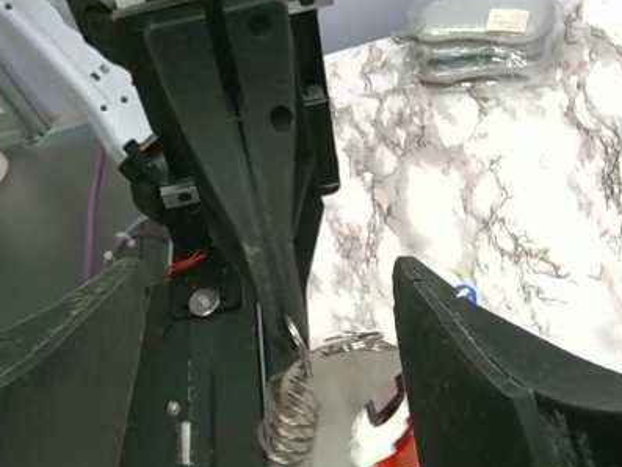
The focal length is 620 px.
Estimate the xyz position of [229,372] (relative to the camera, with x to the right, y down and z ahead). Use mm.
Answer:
(-71, 119, 539)

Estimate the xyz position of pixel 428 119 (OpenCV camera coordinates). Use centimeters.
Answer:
(12.7, -12.4, 66.5)

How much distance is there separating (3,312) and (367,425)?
548 mm

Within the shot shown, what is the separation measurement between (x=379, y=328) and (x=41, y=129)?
57.2 centimetres

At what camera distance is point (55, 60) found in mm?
485

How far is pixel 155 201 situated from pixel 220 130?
33.9cm

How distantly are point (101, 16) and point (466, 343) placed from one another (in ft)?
0.988

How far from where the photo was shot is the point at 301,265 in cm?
23.7

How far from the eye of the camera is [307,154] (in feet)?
0.808

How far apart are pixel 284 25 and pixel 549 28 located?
1.733 ft

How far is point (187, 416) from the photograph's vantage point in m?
0.520

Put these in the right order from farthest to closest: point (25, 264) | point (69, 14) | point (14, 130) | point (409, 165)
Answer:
1. point (14, 130)
2. point (25, 264)
3. point (409, 165)
4. point (69, 14)

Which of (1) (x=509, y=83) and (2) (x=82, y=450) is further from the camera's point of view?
(1) (x=509, y=83)

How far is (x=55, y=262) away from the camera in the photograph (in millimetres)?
674

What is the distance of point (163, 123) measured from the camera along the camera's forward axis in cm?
23.3

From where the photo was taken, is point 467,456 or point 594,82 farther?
point 594,82

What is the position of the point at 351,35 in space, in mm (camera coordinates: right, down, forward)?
(54, -263, 802)

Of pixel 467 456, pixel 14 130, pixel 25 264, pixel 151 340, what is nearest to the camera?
pixel 467 456

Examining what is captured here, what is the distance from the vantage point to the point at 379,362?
0.219m

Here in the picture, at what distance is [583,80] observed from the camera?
0.644m

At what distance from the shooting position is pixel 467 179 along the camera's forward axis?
1.975ft

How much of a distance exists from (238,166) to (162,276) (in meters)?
0.435

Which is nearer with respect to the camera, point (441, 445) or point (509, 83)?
point (441, 445)
